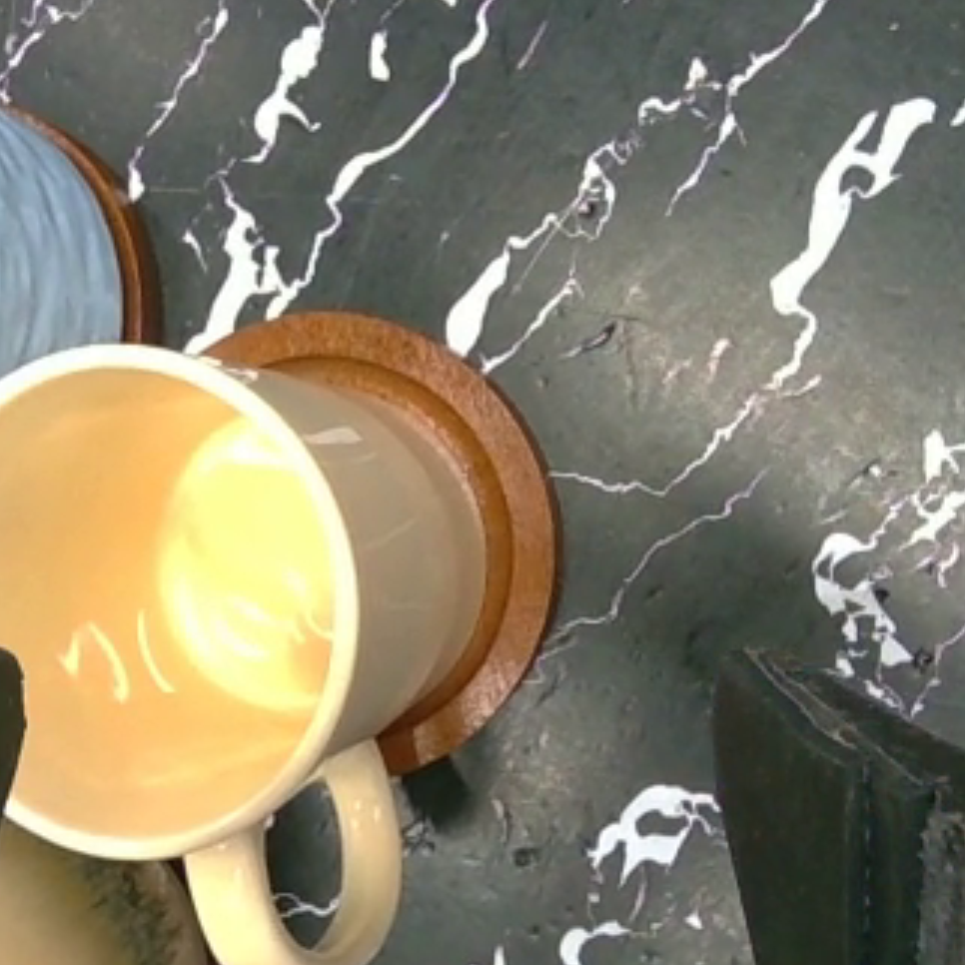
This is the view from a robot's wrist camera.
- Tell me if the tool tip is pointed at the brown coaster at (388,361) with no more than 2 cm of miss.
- no
